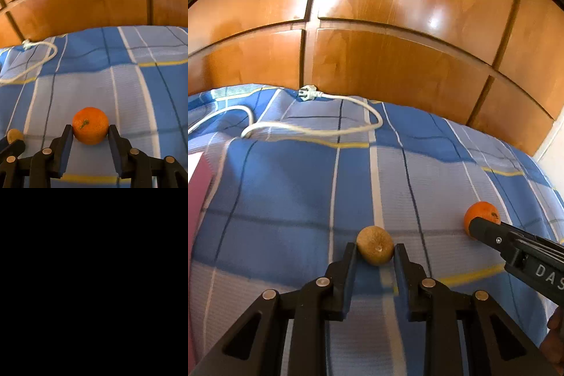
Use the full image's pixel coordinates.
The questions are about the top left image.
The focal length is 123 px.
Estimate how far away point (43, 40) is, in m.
0.325
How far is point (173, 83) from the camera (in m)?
0.145
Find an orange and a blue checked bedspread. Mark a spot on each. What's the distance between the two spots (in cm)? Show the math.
Orange: pixel (90, 125), depth ≈ 11.0 cm
Blue checked bedspread: pixel (182, 95), depth ≈ 13.1 cm
Gap across the image ≈ 12.6 cm
Depth gap = 13.1 - 11.0 = 2.1 cm
Total distance = sqrt(gap across the image^2 + depth gap^2) = sqrt(12.6^2 + 2.1^2) = 12.8 cm
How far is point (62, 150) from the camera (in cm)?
7.8
